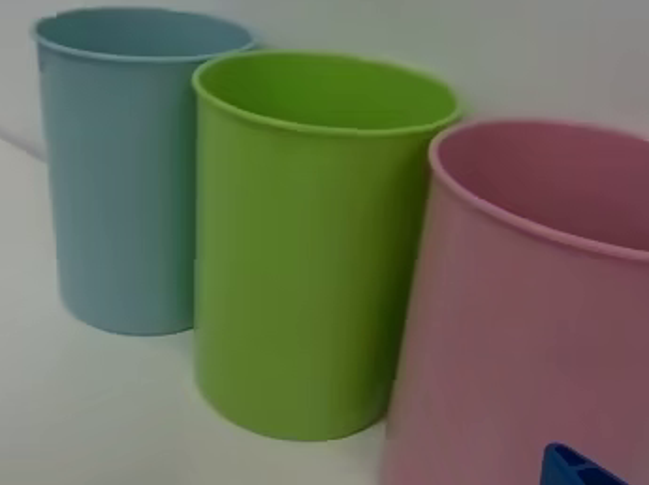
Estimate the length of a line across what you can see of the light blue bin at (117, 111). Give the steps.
Physical size: about 25.5 cm
Opposite edges: (80, 318), (150, 10)
Size in the image = sqrt((150 - 80)^2 + (318 - 10)^2) = 316 px
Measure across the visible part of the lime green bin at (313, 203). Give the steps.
Physical size: about 26.4 cm
Opposite edges: (326, 55), (326, 438)
Size in the image = 438 - 55 = 383 px
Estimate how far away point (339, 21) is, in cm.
52.6
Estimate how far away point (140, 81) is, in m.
0.48
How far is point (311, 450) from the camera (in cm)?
49.2
